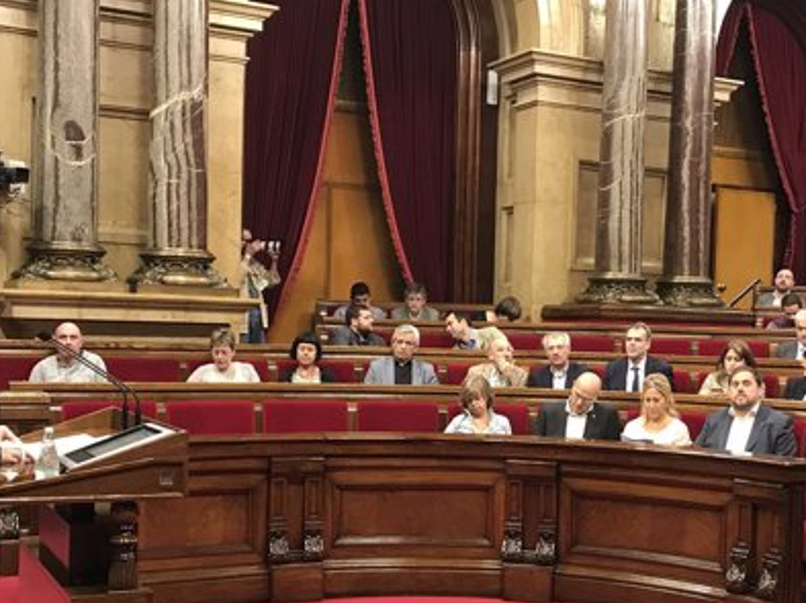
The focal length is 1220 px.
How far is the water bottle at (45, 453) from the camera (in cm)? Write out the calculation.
Endpoints: (46, 427), (46, 479)
Actual span ≈ 11.6 cm
Apparent span = 479 − 427 = 52 px
Depth = focal length × actual span / apparent span = 1220 × 11.6 / 52 = 272.2 cm
